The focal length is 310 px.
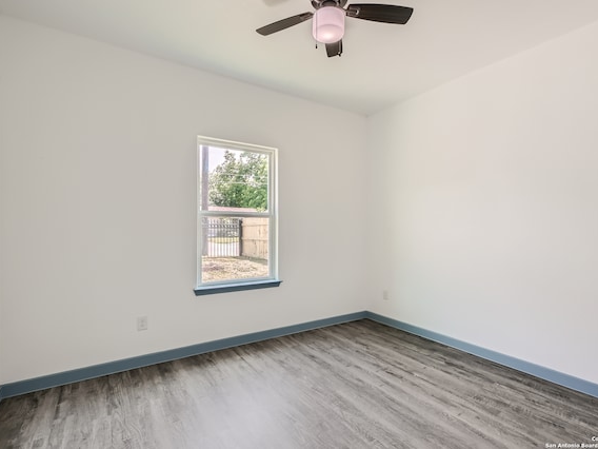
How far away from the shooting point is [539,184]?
8.59 ft

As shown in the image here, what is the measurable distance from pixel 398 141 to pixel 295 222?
1656 mm

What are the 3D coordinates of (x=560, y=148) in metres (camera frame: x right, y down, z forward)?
(2.12, -0.62, 2.50)

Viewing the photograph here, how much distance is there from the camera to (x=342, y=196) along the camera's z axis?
4.10 meters

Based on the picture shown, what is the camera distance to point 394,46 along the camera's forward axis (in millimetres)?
2613

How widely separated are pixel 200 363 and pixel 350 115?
3434 millimetres

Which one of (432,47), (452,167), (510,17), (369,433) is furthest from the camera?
(452,167)

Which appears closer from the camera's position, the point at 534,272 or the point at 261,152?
the point at 534,272

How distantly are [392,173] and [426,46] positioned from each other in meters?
1.59

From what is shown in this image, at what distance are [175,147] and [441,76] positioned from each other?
2.75 metres

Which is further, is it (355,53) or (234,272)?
(234,272)

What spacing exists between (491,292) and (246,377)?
237 centimetres

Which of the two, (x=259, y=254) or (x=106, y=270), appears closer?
(x=106, y=270)

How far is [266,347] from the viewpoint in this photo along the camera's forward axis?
3199 mm

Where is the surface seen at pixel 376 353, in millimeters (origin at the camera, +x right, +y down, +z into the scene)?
(768, 1280, 3066)

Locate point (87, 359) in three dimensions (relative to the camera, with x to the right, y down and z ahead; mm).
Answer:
(-1715, 1099, 2510)

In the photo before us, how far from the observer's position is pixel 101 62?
259 cm

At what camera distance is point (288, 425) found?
194 centimetres

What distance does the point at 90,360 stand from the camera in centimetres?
252

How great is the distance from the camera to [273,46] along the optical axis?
261 cm

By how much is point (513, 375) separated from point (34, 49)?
463cm

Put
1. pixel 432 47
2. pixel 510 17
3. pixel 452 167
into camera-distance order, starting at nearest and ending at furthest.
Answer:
pixel 510 17, pixel 432 47, pixel 452 167

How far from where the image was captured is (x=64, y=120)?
8.04 ft
